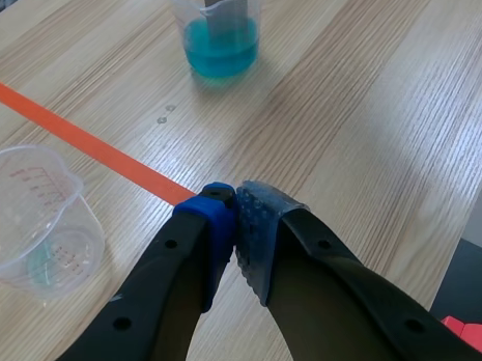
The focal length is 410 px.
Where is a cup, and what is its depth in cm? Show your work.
Location: (219, 32)
Edge pixels: (177, 22), (259, 17)
Size in the image = sqrt((259 - 177)**2 + (22 - 17)**2) = 82 px
Real size ~ 7.7 cm
Distance from the camera = focal length * real size / size in the image = 410 * 7.7 / 82 = 38.5 cm
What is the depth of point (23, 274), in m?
0.254
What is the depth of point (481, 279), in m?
0.497
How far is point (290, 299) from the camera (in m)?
0.084
